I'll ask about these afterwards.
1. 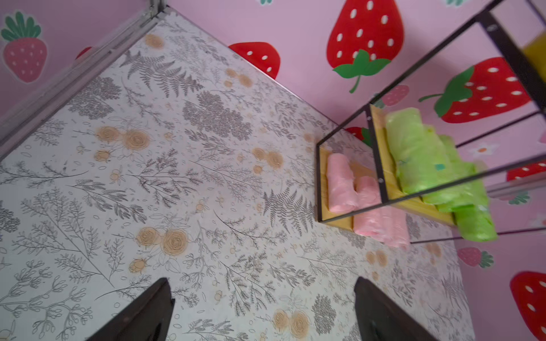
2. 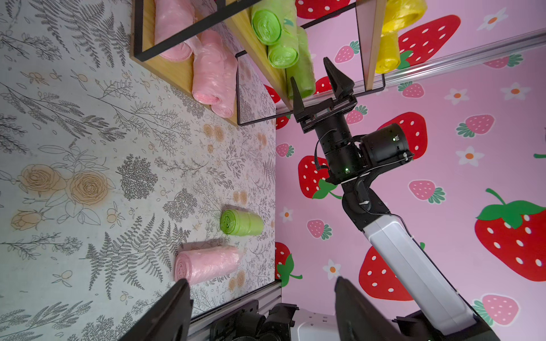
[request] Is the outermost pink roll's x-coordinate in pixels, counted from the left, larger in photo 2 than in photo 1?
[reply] no
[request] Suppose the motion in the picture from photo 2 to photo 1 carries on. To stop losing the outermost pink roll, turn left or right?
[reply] right
